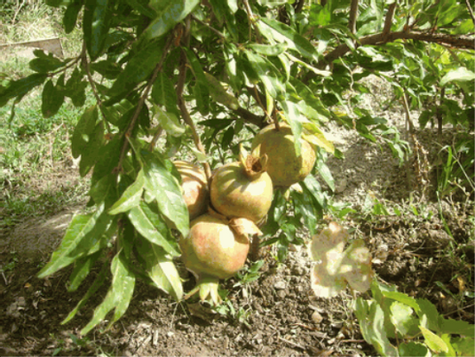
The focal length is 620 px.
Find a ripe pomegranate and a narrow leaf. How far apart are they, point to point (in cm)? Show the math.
Ripe pomegranate: pixel (242, 189), depth ≈ 74.4 cm
Narrow leaf: pixel (165, 191), depth ≈ 67.8 cm
Difference in the image plane ≈ 8.5 cm
Depth difference = 74.4 - 67.8 = 6.6 cm
Distance = √(difference in the image plane² + depth difference²) = √(8.5² + 6.6²) = 10.8 cm
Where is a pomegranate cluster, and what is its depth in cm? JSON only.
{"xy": [236, 204], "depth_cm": 74.6}
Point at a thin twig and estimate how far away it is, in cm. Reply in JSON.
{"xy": [184, 104], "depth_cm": 78.3}
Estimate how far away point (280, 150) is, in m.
0.776
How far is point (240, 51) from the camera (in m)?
0.735
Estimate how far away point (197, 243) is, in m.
0.734
